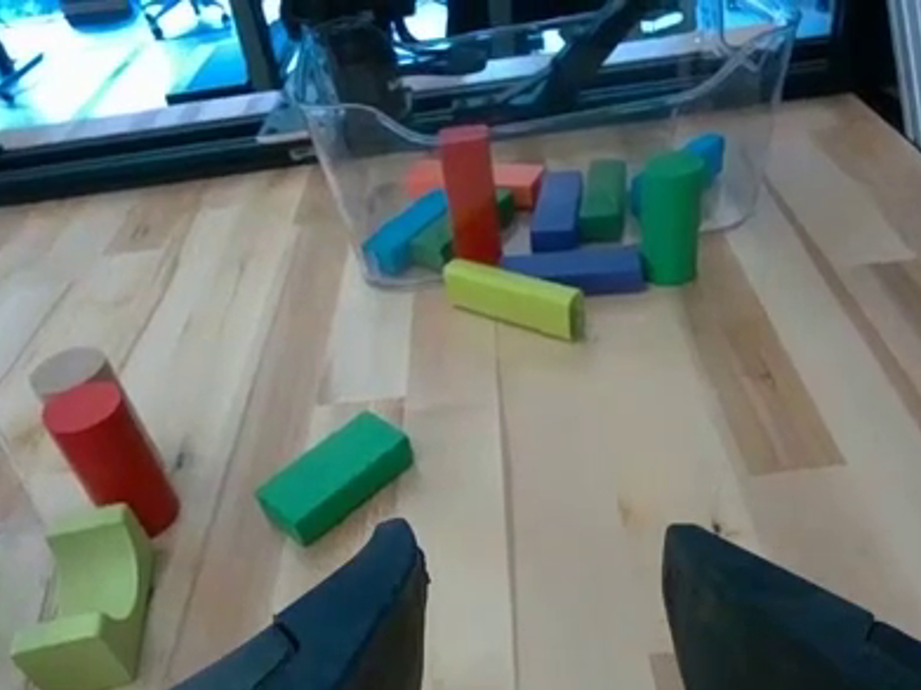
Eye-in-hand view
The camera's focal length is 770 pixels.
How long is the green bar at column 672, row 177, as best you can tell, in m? 0.065 meters
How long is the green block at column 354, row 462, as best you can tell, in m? 0.062 meters
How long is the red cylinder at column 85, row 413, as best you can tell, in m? 0.067 meters
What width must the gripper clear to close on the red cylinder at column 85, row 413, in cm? 2.7 centimeters
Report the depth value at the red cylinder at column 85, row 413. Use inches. 11.1 inches
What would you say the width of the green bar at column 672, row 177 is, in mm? 29 millimeters
